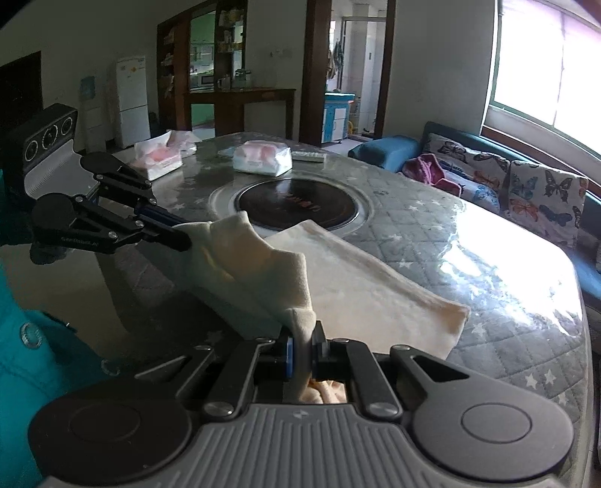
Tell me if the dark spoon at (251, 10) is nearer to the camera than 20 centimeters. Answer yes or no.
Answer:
dark spoon not found
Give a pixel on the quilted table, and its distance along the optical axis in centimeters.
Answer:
(488, 240), 47.5 centimeters
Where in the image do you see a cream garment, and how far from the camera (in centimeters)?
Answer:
(361, 285), 35.0 centimeters
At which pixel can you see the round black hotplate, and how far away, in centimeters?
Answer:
(297, 205), 54.2 centimeters
